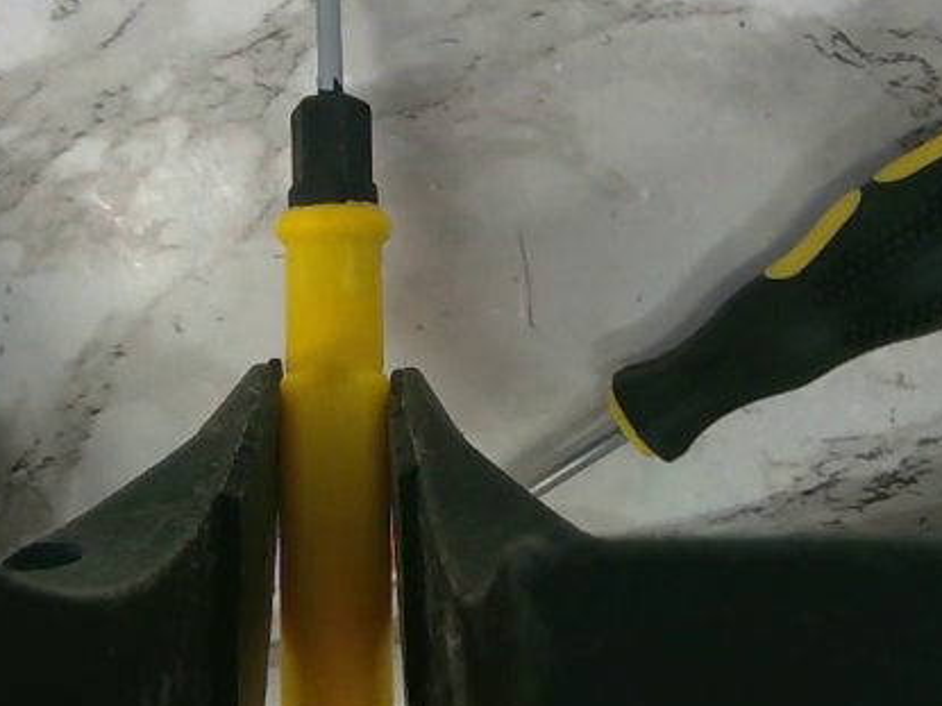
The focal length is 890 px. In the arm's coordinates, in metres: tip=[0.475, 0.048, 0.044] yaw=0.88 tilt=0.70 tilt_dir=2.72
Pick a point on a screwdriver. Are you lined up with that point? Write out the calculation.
Screwdriver: at (334, 230)
Where the gripper would land if it went straight down: (344, 388)
Gap right in the picture ≈ 0.002 m
Gap up in the picture ≈ 0.028 m
Picture right, in the arm's axes = (cos(yaw), sin(yaw)) = (cos(0.88), sin(0.88)) = (0.637, 0.771)
Picture up, in the arm's axes = (-sin(yaw), cos(yaw)) = (-0.771, 0.637)
Move = gap right * picture right + gap up * picture up = 0.002 * (0.637, 0.771) + 0.028 * (-0.771, 0.637) = (-0.020, 0.019) m
Target = tip + move = (0.475, 0.048) + (-0.020, 0.019) = (0.455, 0.067) m
Length of the move = sqrt((-0.020)^2 + 0.019^2) = 0.028 m
Lined up (within 0.02 m)? 0.028 >= 0.02, so no
